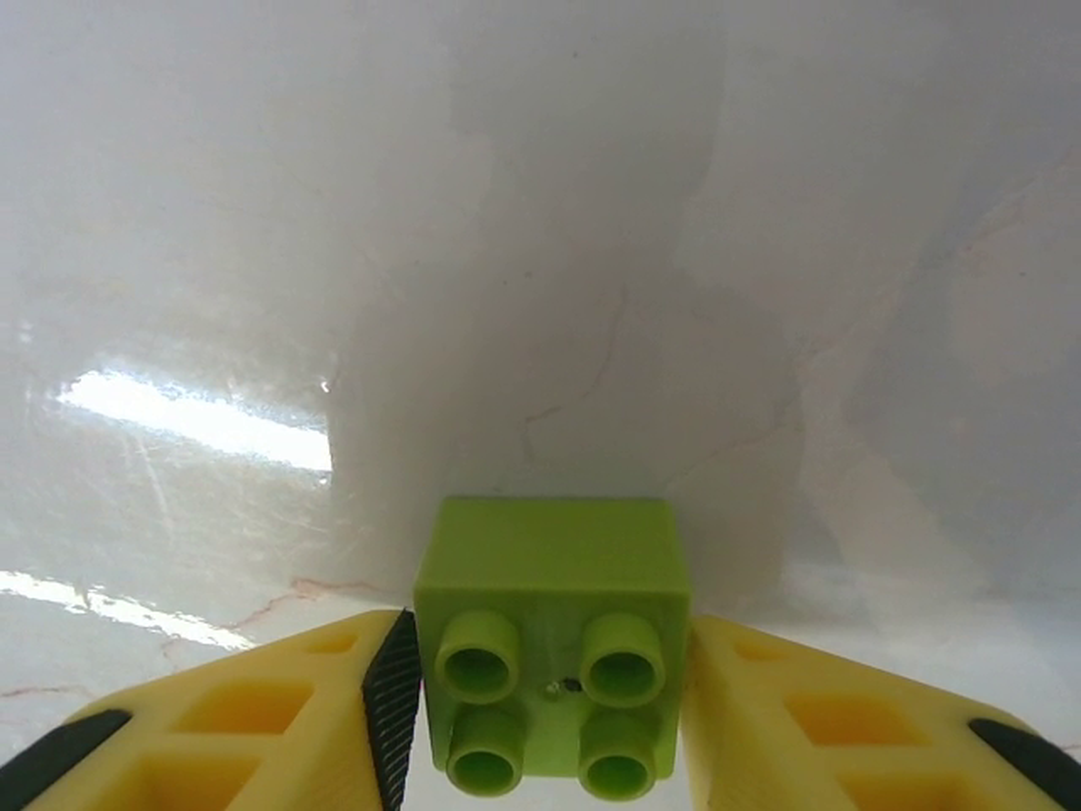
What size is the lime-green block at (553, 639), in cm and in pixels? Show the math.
Physical size ≈ 3.6 cm
Opposite edges: (553, 499), (553, 774)
Size in pixels = 774 − 499 = 275 px
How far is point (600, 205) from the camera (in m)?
0.07
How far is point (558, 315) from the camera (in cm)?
8.0
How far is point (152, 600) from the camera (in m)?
0.10
